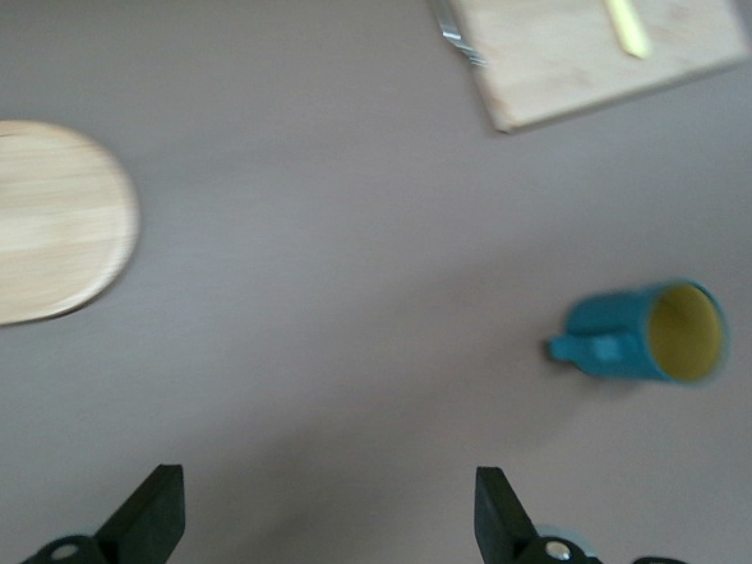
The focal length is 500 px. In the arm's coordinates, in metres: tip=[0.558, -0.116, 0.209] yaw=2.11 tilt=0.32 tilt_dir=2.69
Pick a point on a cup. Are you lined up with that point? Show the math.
Cup: pixel (616, 341)
Spot straight below the gripper: (274, 397)
Offset right in the image ≈ 0.252 m
Offset up in the image ≈ 0.038 m
Image right, in the arm's axes = (cos(yaw), sin(yaw)) = (cos(2.11), sin(2.11)) = (-0.513, 0.858)
Image up, in the arm's axes = (-sin(yaw), cos(yaw)) = (-0.858, -0.513)
Move = offset right × image right + offset up × image up = 0.252 × (-0.513, 0.858) + 0.038 × (-0.858, -0.513) = (-0.162, 0.197) m
New position = tip + move = (0.558, -0.116) + (-0.162, 0.197) = (0.396, 0.081) m
Length of the move = √((-0.162)² + 0.197²) = 0.255 m
Lined up (within 0.02 m)? 0.255 ≥ 0.02, so no
